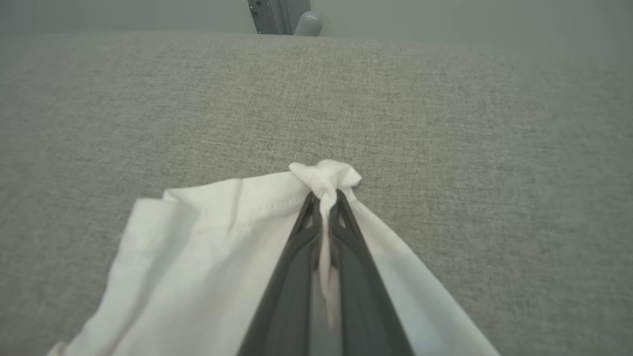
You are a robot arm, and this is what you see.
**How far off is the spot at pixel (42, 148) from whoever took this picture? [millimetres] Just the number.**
120

